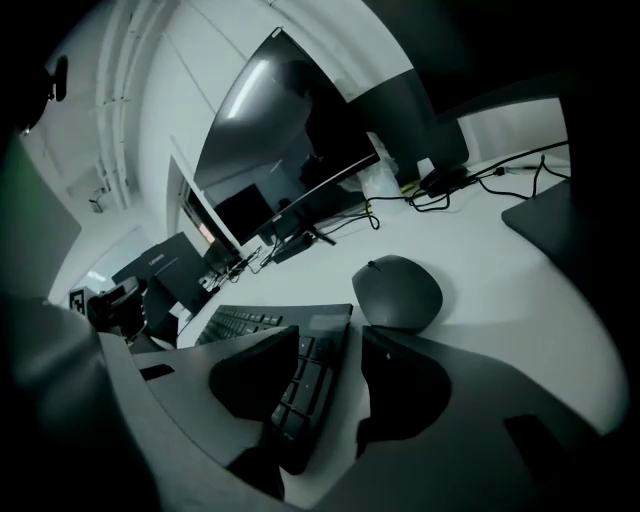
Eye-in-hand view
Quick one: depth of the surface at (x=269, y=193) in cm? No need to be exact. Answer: 38 cm
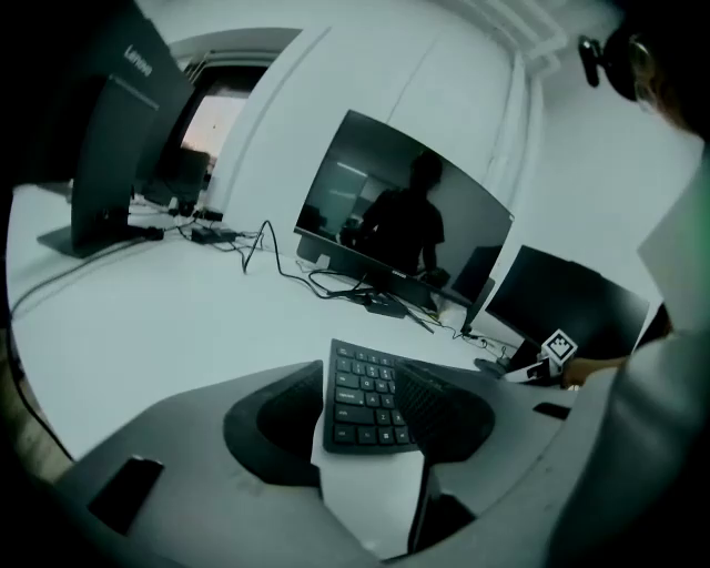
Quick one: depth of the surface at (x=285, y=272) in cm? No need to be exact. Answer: 41 cm
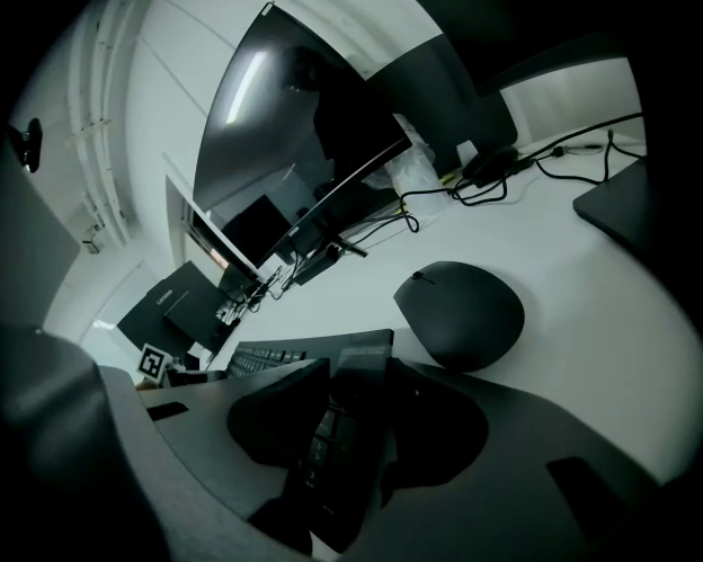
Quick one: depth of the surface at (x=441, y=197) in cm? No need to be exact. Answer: 22 cm
